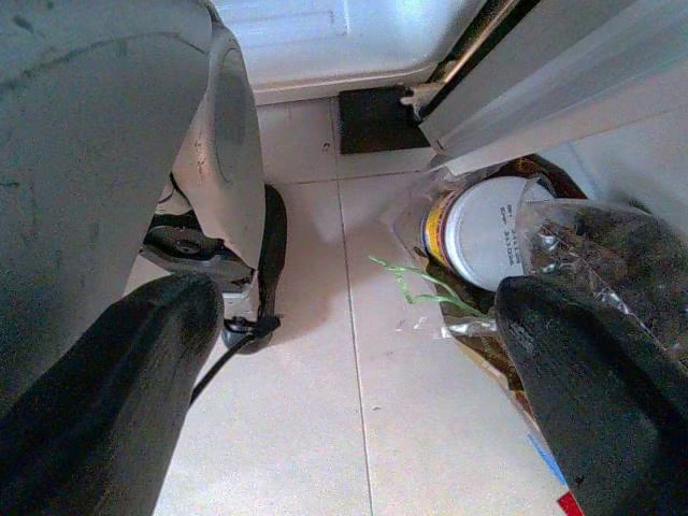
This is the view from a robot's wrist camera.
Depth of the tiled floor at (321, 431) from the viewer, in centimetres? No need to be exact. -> approx. 58 cm
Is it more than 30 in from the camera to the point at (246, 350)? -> no
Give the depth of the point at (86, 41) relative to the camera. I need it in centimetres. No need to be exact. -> approx. 10 cm
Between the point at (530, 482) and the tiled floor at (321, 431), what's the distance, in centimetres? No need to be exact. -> approx. 27 cm
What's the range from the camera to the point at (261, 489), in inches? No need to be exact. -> approx. 23 in
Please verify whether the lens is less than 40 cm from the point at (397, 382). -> no
